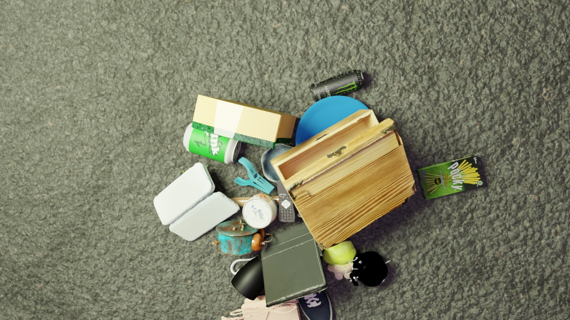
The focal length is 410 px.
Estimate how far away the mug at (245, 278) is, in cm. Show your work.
Edges: (253, 257), (253, 300)
Real size: about 11.8 cm
Size in pixels = 300 - 257 = 43 px
Distance from the camera = focal length * real size / size in pixels = 410 * 11.8 / 43 = 112.5 cm
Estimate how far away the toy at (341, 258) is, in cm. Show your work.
Edges: (339, 243), (339, 280)
Real size: about 10.1 cm
Size in pixels = 280 - 243 = 37 px
Distance from the camera = focal length * real size / size in pixels = 410 * 10.1 / 37 = 111.9 cm
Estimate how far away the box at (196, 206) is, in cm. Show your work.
Edges: (161, 223), (212, 181)
Real size: about 18.2 cm
Size in pixels = sqrt((212 - 161)^2 + (223 - 181)^2) = 66 px
Distance from the camera = focal length * real size / size in pixels = 410 * 18.2 / 66 = 113.1 cm
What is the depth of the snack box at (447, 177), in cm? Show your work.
Edges: (421, 185), (479, 170)
Real size: about 15.7 cm
Size in pixels = sqrt((479 - 421)^2 + (185 - 170)^2) = 60 px
Distance from the camera = focal length * real size / size in pixels = 410 * 15.7 / 60 = 107.3 cm
